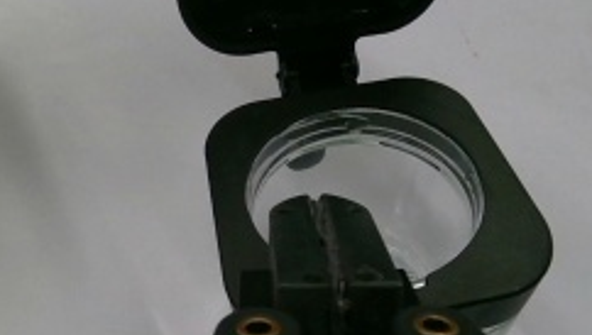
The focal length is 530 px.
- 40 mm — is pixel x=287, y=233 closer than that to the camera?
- no
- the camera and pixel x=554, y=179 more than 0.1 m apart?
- yes
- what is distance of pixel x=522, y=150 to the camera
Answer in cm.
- Pixel x=522, y=150 sits about 26.0 cm away.
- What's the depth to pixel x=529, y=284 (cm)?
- Around 11.0 cm.
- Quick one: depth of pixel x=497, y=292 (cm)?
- Depth: 10.1 cm.
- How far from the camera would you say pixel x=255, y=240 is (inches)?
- Its depth is about 3.9 in.
